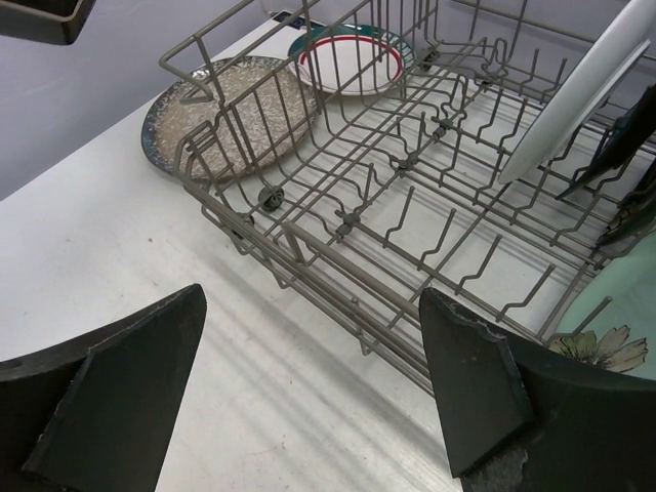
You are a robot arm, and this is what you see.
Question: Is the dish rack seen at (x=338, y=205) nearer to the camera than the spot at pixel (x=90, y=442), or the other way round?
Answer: the spot at pixel (x=90, y=442)

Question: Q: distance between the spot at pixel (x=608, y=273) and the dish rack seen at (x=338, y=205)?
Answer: approx. 28 cm

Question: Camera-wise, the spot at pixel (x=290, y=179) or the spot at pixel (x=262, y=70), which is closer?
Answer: the spot at pixel (x=290, y=179)

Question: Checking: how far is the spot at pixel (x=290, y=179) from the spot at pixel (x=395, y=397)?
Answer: approx. 28 cm

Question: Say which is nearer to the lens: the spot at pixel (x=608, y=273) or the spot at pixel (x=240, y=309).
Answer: the spot at pixel (x=608, y=273)

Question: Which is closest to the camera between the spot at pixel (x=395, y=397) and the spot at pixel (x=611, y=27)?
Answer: the spot at pixel (x=611, y=27)

